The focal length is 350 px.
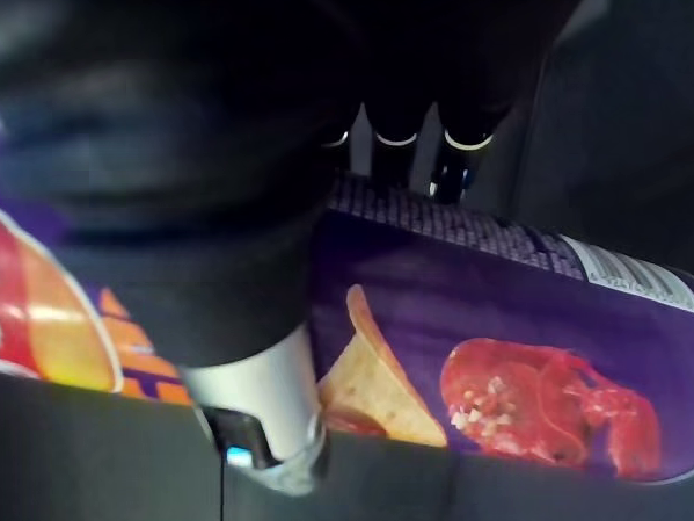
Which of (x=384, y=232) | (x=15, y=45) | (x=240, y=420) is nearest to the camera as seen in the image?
(x=15, y=45)

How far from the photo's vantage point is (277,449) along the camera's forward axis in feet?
0.24

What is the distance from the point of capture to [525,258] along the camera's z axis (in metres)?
0.10

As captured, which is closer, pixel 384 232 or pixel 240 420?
pixel 240 420

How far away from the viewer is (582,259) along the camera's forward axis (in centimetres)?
10.6

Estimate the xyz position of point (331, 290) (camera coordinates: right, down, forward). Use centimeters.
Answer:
(-0.4, 0.7, 8.5)

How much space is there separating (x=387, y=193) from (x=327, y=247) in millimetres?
28

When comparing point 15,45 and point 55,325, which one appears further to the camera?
point 55,325

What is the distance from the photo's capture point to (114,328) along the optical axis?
0.07 m

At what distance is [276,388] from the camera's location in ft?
0.22

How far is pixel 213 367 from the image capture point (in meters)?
0.06

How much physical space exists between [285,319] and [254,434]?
2.7cm

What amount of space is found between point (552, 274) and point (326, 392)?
0.07 metres

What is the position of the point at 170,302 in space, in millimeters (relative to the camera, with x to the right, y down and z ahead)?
(-28, 7, 55)

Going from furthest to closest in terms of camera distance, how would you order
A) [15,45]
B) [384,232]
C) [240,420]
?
[384,232] → [240,420] → [15,45]

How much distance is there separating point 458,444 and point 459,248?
2.04 inches

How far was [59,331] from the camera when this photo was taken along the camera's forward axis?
75 millimetres

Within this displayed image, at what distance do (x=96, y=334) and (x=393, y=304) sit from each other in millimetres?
68

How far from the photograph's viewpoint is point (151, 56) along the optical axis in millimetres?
39

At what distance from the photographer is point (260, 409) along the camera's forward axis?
6.8 cm

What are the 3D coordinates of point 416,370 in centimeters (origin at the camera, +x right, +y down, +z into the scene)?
(1.8, 2.8, 8.7)

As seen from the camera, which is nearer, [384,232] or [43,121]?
[43,121]

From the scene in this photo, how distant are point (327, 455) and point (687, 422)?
102 millimetres
